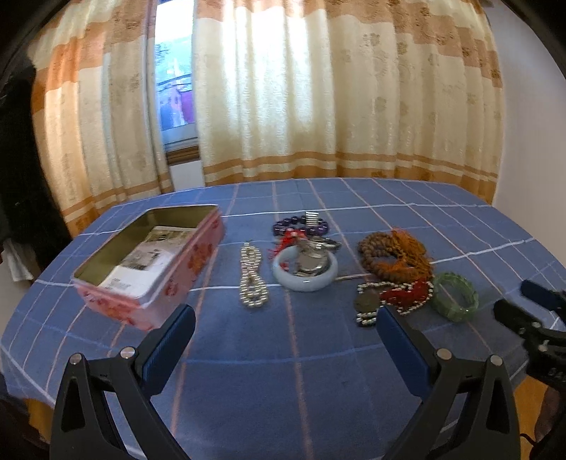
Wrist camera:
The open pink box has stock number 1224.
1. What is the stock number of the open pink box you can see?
1224
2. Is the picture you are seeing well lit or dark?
Well lit
3. Find the real distance, not the image one, between pixel (336, 385) and the open pink tin at (152, 262). Measure in mm. Number only.
278
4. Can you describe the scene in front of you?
A table covered with a striped blue cloth holds an open pink box and a scattering of small items that look like bracelets, cords and rings. Pale curtains with orange bands hang behind it, with a bit of window showing on the left. Black gripper fingers reach in from the bottom and right edges of the view.
5. Which is further into the scene, the point at (248, 372) or the open pink tin at (152, 262)?
open pink tin
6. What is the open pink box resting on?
It is resting on the table covered with a striped blue cloth.
7. distance from the point at (248, 372) to pixel (175, 129) in mm? Number only.
1074
